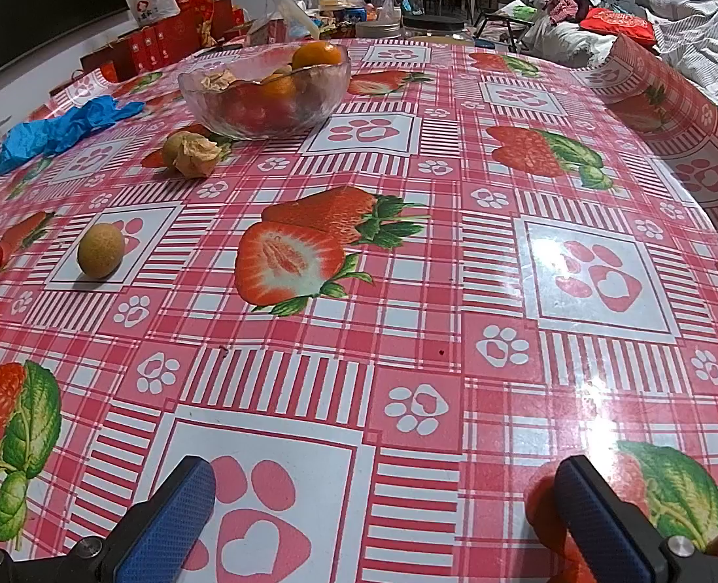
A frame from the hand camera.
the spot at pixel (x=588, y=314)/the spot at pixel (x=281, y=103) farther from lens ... the spot at pixel (x=281, y=103)
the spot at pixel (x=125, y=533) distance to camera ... 6.4 centimetres
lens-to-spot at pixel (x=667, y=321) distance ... 14.0 centimetres
